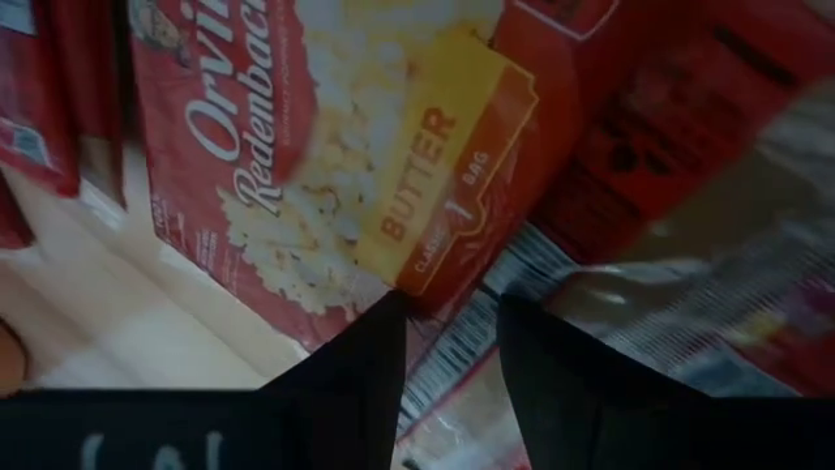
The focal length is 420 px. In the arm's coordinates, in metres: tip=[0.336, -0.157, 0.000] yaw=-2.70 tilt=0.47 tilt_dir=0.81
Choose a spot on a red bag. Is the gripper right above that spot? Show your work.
Red bag: pixel (35, 136)
Spot straight below the gripper: (459, 312)
Offset right in the image: about -0.135 m
Offset up in the image: about 0.036 m
Image right, in the arm's axes = (cos(yaw), sin(yaw)) = (cos(-2.70), sin(-2.70)) = (-0.904, -0.427)
Image up, in the arm's axes = (-sin(yaw), cos(yaw)) = (0.427, -0.904)
Move = offset right * image right + offset up * image up = -0.135 * (-0.904, -0.427) + 0.036 * (0.427, -0.904) = (0.137, 0.025) m
Goal = tip + move = (0.336, -0.157) + (0.137, 0.025) = (0.473, -0.132) m
Distance to move = sqrt(0.137^2 + 0.025^2) = 0.139 m
Lined up (within 0.02 m)? 0.139 >= 0.02, so no
